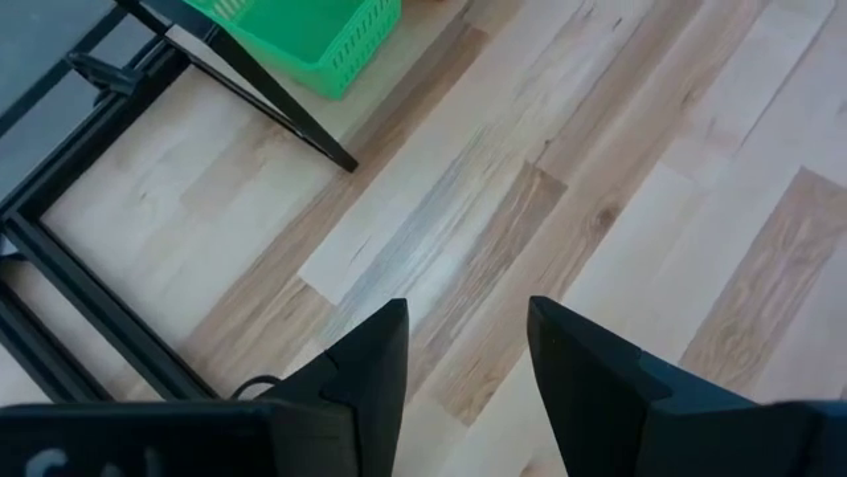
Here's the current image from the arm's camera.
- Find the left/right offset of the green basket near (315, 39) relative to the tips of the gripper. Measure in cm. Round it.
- Roughly 11 cm to the left.
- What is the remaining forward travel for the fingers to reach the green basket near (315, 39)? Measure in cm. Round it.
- The green basket near (315, 39) is 30 cm ahead.
